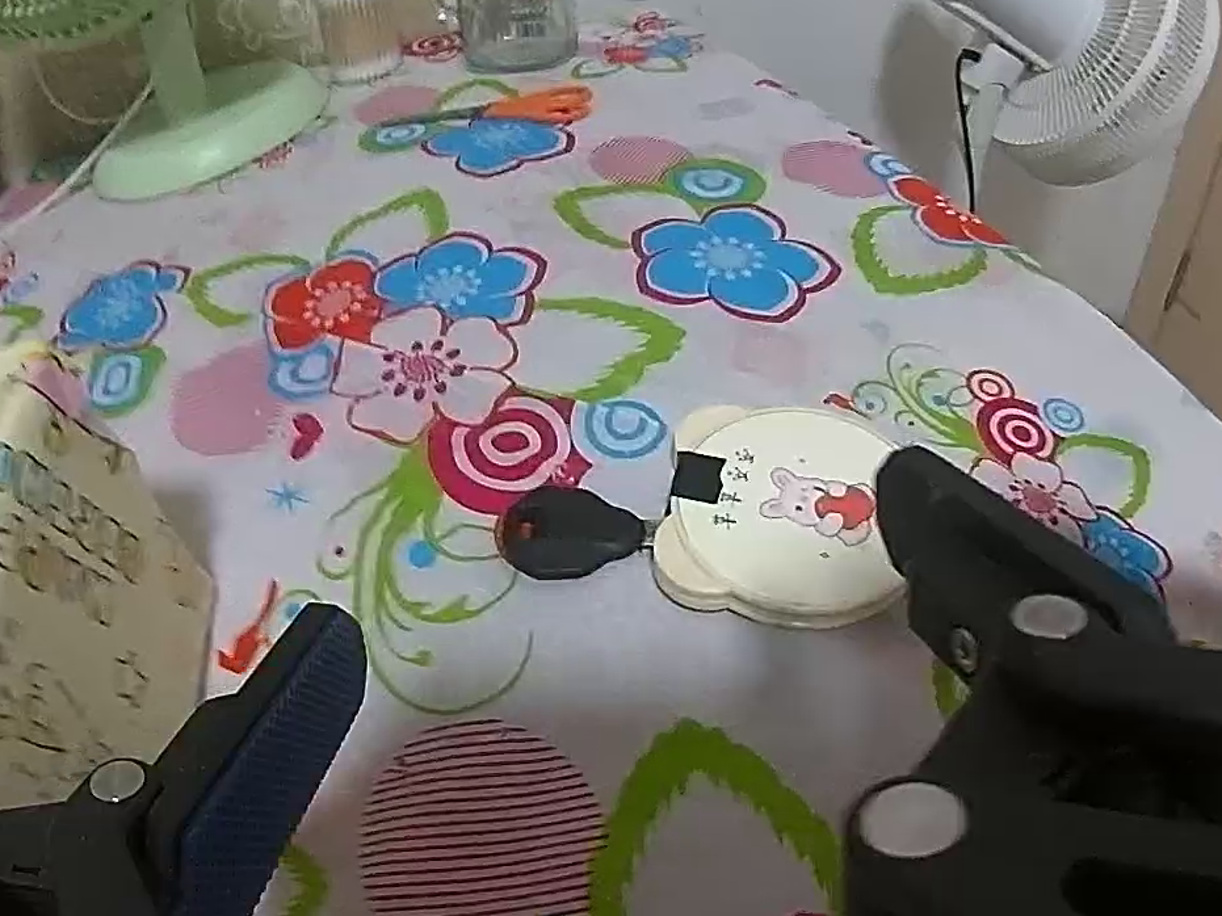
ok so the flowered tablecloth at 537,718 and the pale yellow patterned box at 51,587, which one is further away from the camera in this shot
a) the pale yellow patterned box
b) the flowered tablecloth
b)

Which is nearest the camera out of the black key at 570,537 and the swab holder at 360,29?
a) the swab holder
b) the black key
b)

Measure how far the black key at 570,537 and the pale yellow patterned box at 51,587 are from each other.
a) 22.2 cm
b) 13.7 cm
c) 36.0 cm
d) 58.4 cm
b)

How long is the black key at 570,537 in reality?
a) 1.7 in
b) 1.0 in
a)

